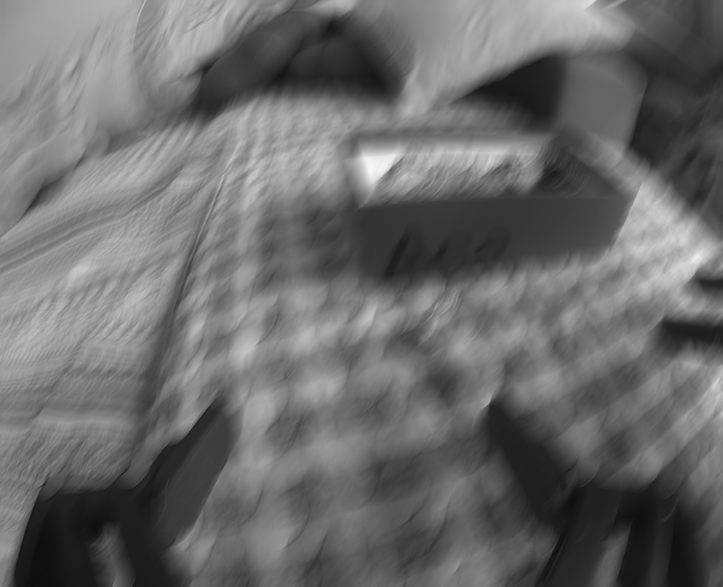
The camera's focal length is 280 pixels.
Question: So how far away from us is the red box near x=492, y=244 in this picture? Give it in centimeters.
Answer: About 17.4 centimetres from the camera.

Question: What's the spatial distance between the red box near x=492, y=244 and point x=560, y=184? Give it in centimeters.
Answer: ~6.7 centimetres

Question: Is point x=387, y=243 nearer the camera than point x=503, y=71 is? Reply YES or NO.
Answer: YES

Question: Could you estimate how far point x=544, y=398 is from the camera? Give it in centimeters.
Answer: Somewhere near 13.4 centimetres.

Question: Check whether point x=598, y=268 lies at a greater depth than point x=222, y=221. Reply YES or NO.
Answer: NO

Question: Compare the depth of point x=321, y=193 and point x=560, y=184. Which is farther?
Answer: The more distant is point x=321, y=193.

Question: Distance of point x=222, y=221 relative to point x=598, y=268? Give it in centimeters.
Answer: Straight line: 28.9 centimetres.

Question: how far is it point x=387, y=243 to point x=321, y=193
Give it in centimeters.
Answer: Somewhere around 11.7 centimetres.

